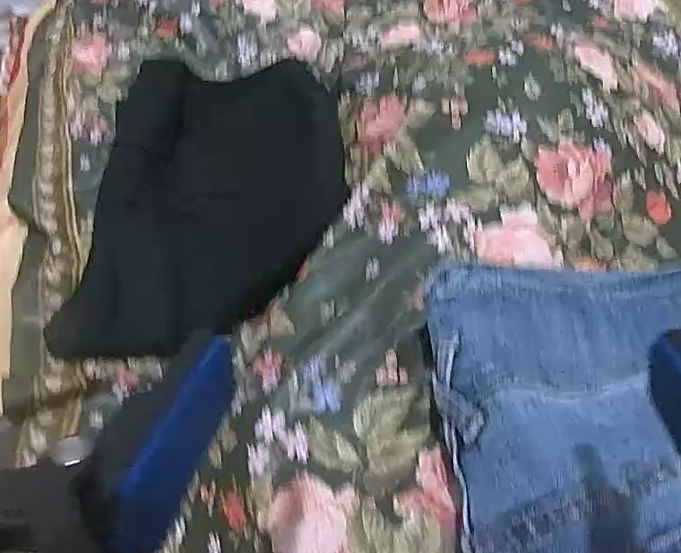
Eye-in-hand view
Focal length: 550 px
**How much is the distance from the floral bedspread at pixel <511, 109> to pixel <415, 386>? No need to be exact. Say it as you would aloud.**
twenty centimetres

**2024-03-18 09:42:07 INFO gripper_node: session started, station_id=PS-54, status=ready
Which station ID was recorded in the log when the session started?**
The station ID recorded was PS-54.

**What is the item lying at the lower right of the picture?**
A blue denim garment

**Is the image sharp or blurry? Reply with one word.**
Blurry

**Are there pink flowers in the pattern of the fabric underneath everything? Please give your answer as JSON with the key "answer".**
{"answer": "yes"}

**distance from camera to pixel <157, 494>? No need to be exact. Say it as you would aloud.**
ten centimetres

